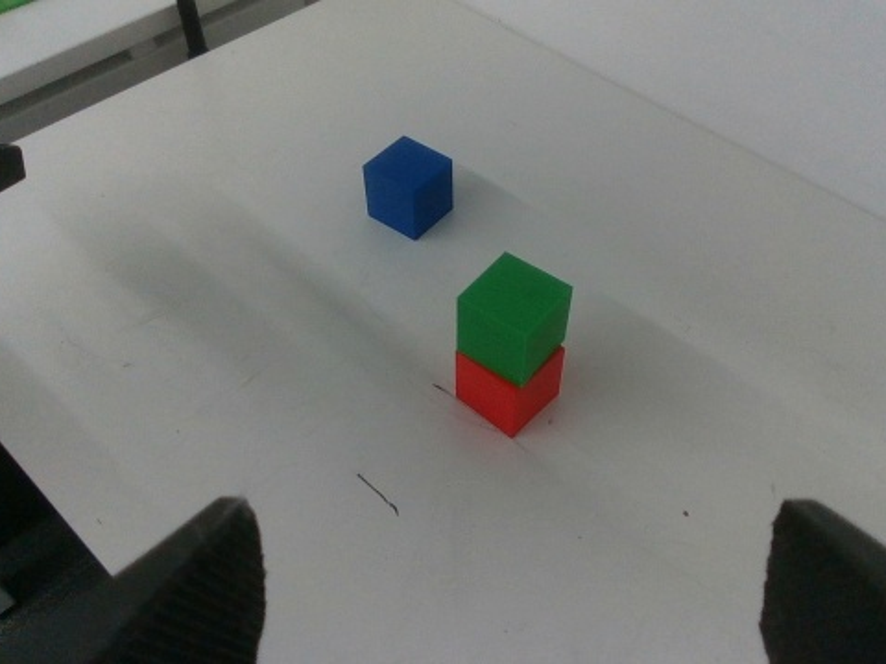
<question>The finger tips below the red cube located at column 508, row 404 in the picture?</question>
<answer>Yes</answer>
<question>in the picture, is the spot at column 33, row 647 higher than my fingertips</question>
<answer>No</answer>
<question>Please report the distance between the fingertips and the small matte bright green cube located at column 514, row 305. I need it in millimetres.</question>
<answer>Approx. 369 mm</answer>
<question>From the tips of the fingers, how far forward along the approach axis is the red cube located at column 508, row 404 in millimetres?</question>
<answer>Approx. 377 mm</answer>
